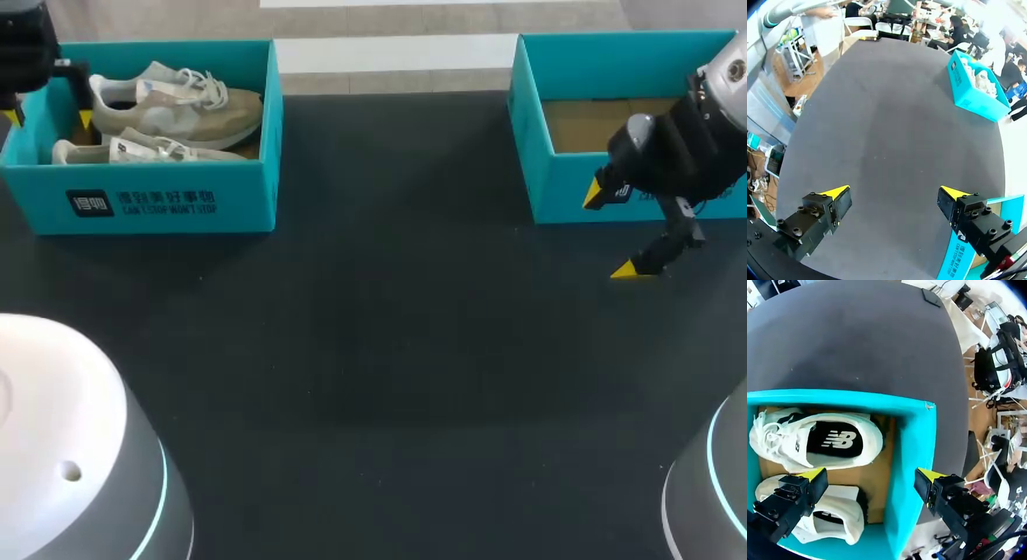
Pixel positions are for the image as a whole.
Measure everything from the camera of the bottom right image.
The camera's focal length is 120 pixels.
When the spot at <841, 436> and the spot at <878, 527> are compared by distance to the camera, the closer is the spot at <841, 436>.
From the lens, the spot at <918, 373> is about 28.2 cm away.
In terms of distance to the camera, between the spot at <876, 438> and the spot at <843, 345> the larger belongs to the spot at <843, 345>.
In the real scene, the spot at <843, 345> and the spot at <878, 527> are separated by 46.4 cm, point to point.
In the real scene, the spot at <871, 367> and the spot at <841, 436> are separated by 16.5 cm, point to point.
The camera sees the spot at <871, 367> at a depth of 25.7 cm.
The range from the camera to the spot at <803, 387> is 22.4 cm.
